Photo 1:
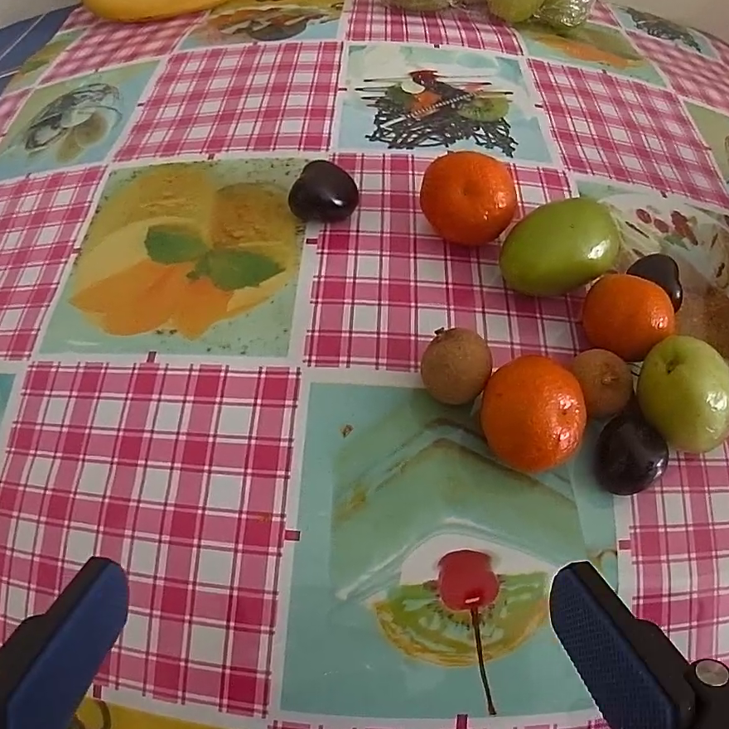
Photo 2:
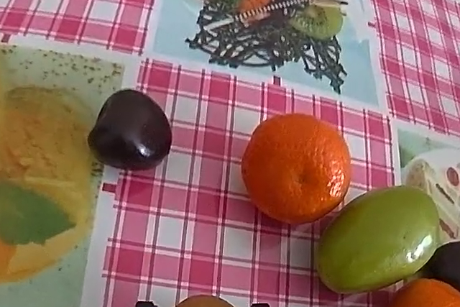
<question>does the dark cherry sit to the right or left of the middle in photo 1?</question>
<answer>right</answer>
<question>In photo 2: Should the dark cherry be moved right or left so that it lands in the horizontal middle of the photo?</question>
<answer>right</answer>
